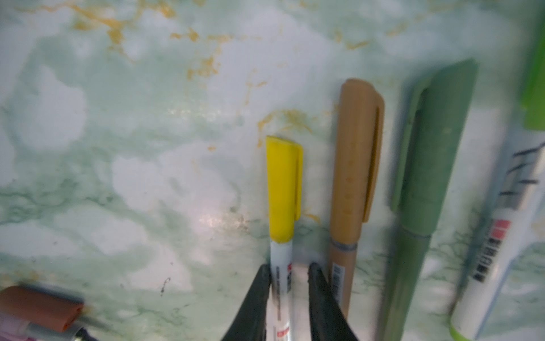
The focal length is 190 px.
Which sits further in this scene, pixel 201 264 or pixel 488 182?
pixel 201 264

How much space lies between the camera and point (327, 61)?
70 mm

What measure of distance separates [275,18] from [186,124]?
0.05m

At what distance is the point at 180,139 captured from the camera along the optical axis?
3.19 inches

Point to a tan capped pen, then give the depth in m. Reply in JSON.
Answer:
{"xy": [353, 165], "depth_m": 0.069}

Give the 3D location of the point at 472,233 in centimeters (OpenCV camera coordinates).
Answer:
(8.3, 2.9, 8.6)

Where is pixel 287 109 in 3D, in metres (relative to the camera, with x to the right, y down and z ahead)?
(0.000, -0.021, 0.075)

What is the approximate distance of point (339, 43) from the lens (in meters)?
0.07

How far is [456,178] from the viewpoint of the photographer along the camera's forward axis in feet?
0.26

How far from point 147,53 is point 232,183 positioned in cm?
5.7

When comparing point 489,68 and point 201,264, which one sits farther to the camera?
point 201,264

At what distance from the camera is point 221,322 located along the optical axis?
0.11 meters

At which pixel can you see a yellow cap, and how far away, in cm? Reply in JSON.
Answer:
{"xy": [283, 189], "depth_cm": 7.5}

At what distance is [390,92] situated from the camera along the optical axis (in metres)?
0.07

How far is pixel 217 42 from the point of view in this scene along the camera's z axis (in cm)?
7.0

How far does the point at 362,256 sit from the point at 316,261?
2.2 cm

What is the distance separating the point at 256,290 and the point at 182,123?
0.226 feet

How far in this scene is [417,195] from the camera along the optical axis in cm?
7.2
